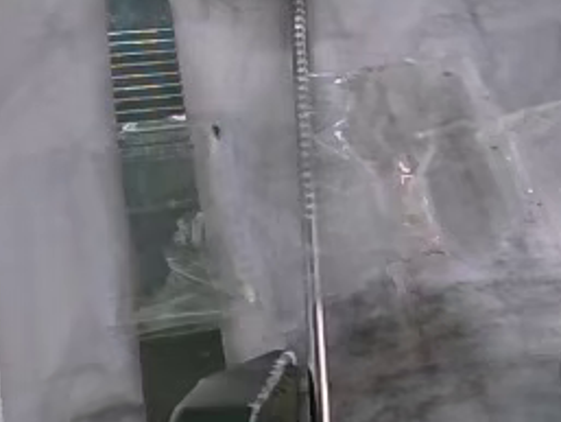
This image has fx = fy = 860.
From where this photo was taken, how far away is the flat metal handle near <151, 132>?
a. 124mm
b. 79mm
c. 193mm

a.

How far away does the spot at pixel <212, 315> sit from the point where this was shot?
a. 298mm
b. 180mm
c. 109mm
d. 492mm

c.

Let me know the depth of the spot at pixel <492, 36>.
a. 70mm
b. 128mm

b.

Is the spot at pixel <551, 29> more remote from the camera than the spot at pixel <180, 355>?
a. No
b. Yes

b.

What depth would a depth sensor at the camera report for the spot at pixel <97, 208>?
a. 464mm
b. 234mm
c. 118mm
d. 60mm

c.

